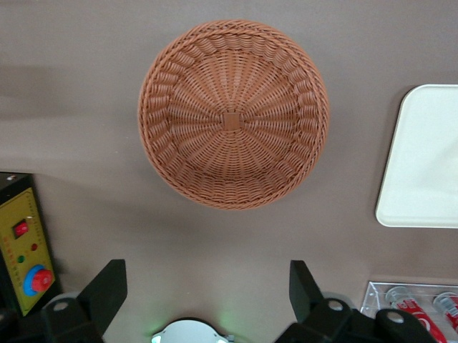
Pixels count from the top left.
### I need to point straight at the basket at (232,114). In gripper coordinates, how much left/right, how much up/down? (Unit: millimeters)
right: 17 mm; up: 102 mm

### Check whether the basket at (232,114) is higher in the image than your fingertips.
yes

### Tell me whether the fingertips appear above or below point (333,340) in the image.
above

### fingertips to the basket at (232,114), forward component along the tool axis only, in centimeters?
about 31.9 cm

